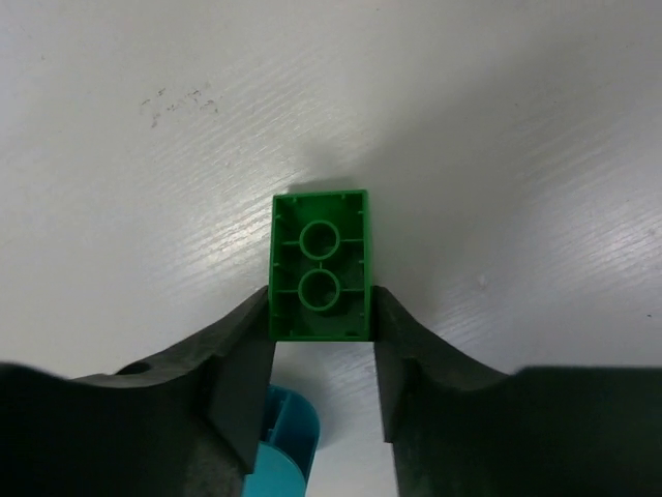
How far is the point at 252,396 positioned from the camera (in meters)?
0.103

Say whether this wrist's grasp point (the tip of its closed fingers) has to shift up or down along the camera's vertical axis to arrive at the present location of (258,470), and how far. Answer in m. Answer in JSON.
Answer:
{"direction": "down", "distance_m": 0.058}

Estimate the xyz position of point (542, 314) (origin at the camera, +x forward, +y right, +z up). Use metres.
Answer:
(0.143, 0.072, -0.024)

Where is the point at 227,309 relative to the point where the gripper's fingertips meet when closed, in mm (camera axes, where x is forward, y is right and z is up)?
(10, -38, -6)

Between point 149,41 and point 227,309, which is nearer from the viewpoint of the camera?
point 149,41

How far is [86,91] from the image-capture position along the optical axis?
0.469ft

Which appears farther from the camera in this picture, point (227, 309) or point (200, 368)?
point (227, 309)

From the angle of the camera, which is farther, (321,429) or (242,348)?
(321,429)

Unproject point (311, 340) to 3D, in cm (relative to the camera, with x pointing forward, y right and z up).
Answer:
(12.8, -0.9, -3.0)

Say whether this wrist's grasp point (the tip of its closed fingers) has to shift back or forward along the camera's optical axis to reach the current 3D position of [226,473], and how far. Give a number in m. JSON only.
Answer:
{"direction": "back", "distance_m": 0.067}

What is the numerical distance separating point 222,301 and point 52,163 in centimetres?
8.3

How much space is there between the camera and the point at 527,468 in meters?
0.033

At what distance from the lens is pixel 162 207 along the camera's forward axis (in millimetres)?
151

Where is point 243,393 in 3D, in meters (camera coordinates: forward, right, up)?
(0.095, -0.023, -0.035)

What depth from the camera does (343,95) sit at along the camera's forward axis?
0.433 feet

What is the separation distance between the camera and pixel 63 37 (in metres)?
0.139

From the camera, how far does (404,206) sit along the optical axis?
0.139m

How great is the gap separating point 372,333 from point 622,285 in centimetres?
8.7

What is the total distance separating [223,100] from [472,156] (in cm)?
8.5

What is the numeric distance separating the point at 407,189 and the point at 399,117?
0.024 metres

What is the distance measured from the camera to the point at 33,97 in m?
0.146

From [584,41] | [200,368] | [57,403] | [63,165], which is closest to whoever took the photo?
[57,403]

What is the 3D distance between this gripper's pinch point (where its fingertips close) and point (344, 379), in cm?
3.7

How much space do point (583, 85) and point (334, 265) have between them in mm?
95

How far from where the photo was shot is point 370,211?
14.1 centimetres

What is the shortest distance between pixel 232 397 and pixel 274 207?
66 mm

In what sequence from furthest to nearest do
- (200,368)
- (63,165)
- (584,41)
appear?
(63,165)
(584,41)
(200,368)
